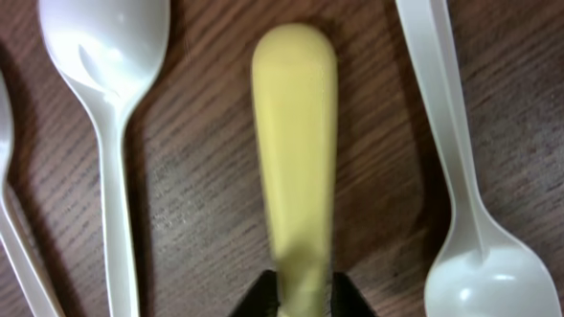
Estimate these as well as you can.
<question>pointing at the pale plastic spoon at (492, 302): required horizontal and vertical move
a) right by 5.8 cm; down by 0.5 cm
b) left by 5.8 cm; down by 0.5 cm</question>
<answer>a) right by 5.8 cm; down by 0.5 cm</answer>
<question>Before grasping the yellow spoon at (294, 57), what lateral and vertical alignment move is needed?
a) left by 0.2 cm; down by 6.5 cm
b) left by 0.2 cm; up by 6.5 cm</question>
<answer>b) left by 0.2 cm; up by 6.5 cm</answer>
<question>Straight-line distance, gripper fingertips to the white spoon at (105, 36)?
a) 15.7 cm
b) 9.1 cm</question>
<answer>b) 9.1 cm</answer>
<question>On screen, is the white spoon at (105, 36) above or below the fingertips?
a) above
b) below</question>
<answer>a) above</answer>
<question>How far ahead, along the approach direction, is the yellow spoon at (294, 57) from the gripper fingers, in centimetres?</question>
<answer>1.2 cm</answer>
